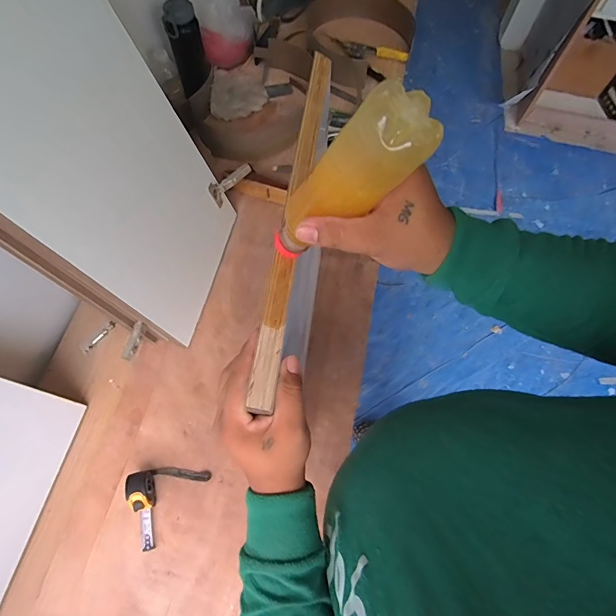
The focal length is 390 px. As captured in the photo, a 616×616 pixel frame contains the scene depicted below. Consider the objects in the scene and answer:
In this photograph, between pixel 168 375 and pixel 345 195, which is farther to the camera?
pixel 168 375

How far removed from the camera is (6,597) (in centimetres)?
62.9

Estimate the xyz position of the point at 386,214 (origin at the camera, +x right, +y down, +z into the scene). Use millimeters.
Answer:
(57, -68, 283)

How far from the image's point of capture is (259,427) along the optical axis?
31.9cm

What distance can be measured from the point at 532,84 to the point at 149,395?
1922 mm

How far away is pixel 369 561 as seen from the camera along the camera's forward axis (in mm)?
274

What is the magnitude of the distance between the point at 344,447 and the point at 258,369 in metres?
0.490

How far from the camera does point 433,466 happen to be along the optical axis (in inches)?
11.53

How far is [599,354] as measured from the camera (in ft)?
1.110

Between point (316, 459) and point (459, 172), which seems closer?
point (316, 459)

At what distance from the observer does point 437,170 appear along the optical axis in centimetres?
174.8

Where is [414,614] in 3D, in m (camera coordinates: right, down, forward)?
(0.059, 0.169, 0.216)

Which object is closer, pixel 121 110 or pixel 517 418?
pixel 517 418

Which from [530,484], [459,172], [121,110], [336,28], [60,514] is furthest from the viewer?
[459,172]

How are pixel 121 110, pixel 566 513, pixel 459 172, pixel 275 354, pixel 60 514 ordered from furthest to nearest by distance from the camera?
pixel 459 172, pixel 60 514, pixel 121 110, pixel 275 354, pixel 566 513

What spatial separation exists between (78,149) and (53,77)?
8.5cm

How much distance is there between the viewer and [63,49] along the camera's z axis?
1.637ft

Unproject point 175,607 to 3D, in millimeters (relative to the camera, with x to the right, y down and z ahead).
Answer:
(-212, 479, 627)

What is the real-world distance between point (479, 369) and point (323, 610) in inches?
49.85

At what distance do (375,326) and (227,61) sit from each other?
963 mm

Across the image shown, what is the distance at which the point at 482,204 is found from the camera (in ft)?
5.617

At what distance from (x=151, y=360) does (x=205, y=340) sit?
0.371ft

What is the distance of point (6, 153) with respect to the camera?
44.7cm
